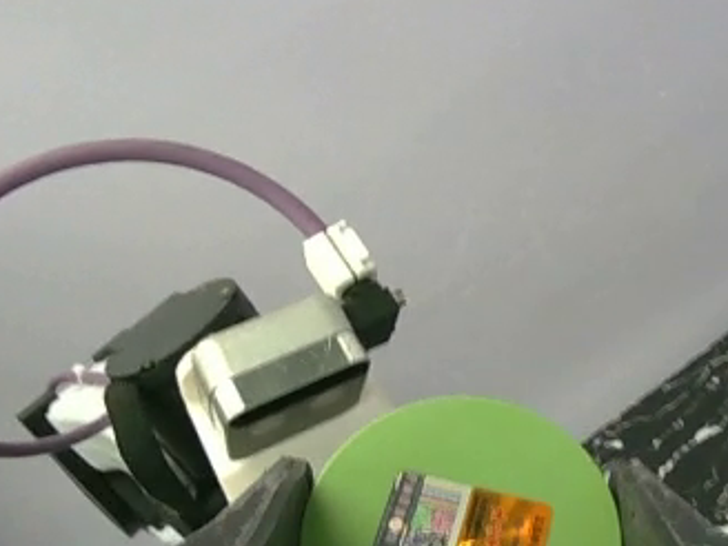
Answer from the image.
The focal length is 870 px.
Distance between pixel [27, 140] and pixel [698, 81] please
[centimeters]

66.1 centimeters

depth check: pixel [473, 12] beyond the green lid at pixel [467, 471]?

yes

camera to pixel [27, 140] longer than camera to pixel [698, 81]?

no

